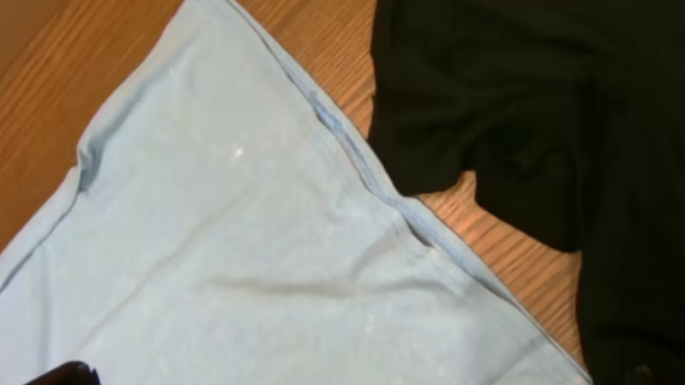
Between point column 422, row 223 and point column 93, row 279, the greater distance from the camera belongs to point column 93, row 279.
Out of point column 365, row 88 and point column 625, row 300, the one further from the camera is point column 365, row 88.
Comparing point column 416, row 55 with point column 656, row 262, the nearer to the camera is point column 656, row 262.
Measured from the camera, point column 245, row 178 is 16.9 inches away.
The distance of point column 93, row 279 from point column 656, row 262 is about 16.3 inches.
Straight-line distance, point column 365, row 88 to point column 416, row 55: 1.8 inches.
